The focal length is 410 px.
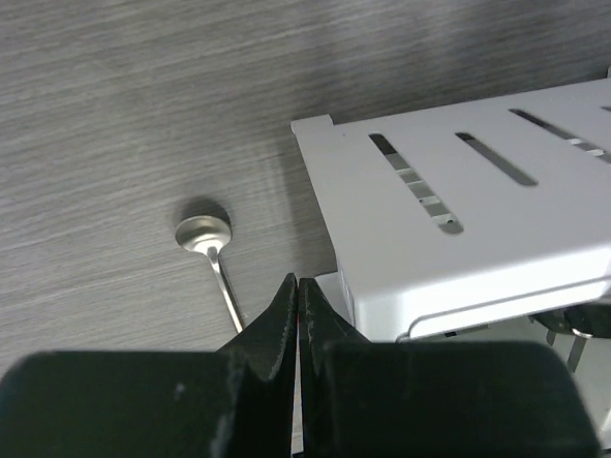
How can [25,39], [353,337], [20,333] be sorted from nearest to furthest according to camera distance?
[353,337]
[25,39]
[20,333]

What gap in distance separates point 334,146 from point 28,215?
16.0 cm

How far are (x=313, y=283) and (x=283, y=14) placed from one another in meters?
0.117

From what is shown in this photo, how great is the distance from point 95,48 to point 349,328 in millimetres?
159

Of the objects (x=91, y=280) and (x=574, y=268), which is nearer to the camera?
(x=574, y=268)

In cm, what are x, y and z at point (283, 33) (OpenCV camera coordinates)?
(-0.9, -8.5, 17.7)

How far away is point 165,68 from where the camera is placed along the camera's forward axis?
0.585ft

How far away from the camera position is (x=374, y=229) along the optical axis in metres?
0.114

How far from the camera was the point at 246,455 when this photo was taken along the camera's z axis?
0.040 meters

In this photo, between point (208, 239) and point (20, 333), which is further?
point (20, 333)

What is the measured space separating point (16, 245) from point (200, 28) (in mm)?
149

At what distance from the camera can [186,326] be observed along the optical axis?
10.22 inches

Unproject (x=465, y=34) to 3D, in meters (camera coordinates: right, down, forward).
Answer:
(0.075, -0.091, 0.188)

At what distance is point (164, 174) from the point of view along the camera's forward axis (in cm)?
20.4

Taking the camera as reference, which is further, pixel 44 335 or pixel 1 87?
pixel 44 335

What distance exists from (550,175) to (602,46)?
128 millimetres

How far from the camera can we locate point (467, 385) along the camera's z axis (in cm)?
3.2

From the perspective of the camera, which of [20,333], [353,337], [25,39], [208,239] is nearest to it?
[353,337]

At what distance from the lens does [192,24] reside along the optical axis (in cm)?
17.1

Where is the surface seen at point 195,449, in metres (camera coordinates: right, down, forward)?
(-0.008, 0.016, 0.029)

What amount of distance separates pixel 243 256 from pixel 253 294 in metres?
0.029

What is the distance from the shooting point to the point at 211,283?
0.245 meters

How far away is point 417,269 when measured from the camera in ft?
0.323
